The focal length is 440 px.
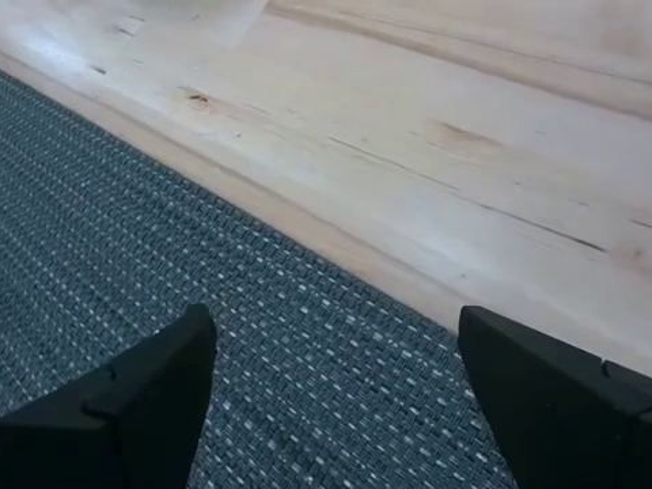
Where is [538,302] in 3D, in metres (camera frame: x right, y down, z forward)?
(0.061, 0.017, 0.132)

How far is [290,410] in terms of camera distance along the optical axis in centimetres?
14.2

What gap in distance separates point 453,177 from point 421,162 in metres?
0.012

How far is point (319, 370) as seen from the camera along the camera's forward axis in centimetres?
14.3

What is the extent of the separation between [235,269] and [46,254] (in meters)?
0.102

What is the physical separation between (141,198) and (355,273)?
0.104 meters

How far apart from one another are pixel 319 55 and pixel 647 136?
12.2cm

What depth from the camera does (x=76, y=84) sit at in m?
0.236

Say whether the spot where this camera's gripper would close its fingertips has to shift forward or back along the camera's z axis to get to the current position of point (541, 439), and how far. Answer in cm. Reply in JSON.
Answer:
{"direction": "back", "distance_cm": 3.0}

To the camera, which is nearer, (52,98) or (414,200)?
(414,200)

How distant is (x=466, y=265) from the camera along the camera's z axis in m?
0.141

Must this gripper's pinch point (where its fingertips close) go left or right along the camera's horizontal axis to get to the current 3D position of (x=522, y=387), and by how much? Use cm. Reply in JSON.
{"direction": "right", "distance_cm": 3.3}

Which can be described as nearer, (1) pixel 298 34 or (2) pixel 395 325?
(2) pixel 395 325

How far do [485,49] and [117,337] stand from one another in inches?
7.02

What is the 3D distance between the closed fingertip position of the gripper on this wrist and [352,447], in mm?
47

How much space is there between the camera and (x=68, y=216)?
0.665 feet

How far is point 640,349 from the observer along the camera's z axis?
0.395ft

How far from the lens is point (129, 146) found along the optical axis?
0.206m

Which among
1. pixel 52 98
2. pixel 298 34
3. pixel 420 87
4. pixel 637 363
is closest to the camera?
pixel 637 363

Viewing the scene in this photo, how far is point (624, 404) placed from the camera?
0.063m

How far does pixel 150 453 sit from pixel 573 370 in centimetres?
6.9

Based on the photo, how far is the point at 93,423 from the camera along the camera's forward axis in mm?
54

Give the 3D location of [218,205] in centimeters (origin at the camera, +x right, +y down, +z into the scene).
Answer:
(-4.4, -1.6, 17.8)

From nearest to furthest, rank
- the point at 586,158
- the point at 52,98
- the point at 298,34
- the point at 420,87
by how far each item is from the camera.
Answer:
the point at 586,158
the point at 420,87
the point at 298,34
the point at 52,98

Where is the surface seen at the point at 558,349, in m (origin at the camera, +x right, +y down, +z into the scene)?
(0.042, 0.019, 0.083)

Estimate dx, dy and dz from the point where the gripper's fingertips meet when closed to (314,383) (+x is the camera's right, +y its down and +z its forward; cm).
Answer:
(-0.7, 2.5, 3.3)

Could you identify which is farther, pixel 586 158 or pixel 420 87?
pixel 420 87
